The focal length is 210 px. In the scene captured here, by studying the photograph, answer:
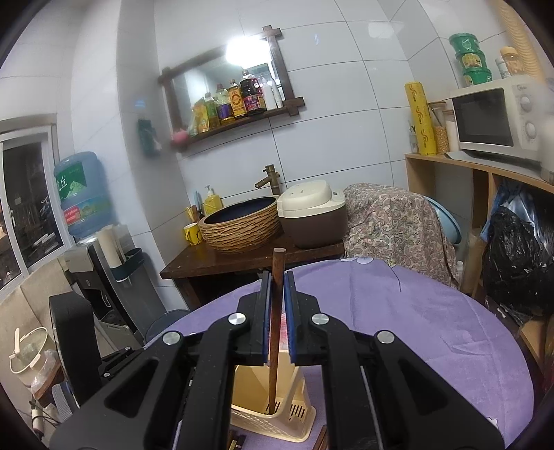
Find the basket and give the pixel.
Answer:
[298, 415]

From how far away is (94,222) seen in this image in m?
0.697

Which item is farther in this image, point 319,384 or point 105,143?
point 105,143

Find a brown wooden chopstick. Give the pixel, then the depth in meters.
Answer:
[275, 322], 0.115 meters

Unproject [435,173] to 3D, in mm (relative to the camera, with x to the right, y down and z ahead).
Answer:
(916, -295, 956)

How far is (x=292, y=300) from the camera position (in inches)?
3.61

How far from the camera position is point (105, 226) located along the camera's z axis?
762mm

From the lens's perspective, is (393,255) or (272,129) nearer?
(393,255)

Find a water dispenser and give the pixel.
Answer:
(83, 194)

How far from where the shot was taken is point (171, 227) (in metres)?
1.007

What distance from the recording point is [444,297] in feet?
0.998

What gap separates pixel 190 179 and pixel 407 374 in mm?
1292

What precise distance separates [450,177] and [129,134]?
160.1cm

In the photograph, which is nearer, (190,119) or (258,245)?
(258,245)

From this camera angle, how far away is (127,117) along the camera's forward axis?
28.93 inches

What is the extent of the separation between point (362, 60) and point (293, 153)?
683mm

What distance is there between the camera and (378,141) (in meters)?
0.981

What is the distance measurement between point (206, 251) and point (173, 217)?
28.9 centimetres

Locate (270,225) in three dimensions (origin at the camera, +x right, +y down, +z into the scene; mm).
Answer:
(-24, 4, 826)

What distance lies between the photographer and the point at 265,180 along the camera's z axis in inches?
39.66
